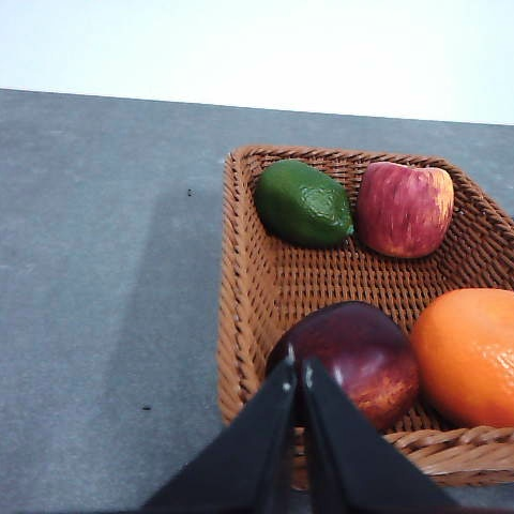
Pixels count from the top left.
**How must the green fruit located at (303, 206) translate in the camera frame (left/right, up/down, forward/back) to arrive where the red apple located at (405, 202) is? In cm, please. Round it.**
right: 7 cm; up: 0 cm; back: 1 cm

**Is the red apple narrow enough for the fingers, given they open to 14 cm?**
yes

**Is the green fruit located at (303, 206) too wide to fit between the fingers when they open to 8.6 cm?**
no

